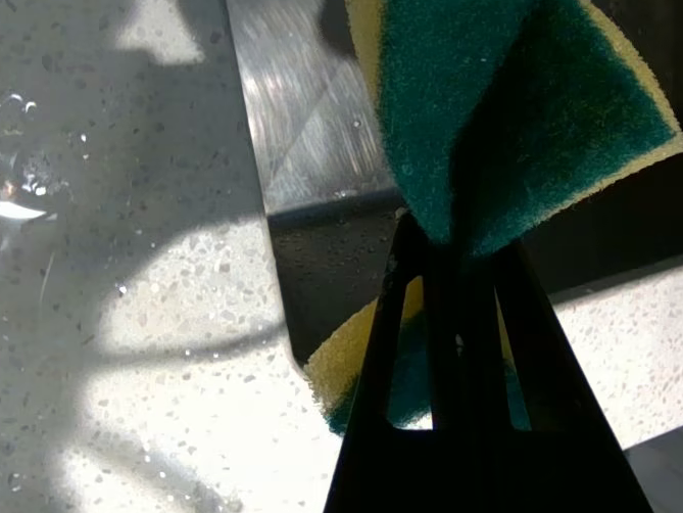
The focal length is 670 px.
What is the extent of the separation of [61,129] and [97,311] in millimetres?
66

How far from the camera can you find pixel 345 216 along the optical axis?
48.8 centimetres

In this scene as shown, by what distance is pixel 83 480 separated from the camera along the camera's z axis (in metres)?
0.266

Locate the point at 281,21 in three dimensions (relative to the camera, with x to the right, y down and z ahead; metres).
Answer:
(-0.042, -0.159, 0.458)

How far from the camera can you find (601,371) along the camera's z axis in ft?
1.103

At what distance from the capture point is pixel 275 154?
0.473 metres

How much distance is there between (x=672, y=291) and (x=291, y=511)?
0.223m

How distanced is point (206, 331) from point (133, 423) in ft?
0.150

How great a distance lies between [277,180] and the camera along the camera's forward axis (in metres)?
0.477

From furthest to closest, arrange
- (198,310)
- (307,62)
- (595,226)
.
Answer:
1. (307,62)
2. (595,226)
3. (198,310)

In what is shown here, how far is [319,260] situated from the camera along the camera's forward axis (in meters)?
0.418

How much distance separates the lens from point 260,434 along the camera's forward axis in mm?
285

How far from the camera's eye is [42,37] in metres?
0.224

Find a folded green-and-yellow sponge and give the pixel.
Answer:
(516, 92)

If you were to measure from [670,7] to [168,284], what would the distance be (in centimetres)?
49.3

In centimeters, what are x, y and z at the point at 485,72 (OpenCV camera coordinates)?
(2.2, -2.8, 9.9)

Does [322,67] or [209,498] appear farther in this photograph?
[322,67]

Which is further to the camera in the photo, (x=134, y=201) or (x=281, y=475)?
(x=281, y=475)
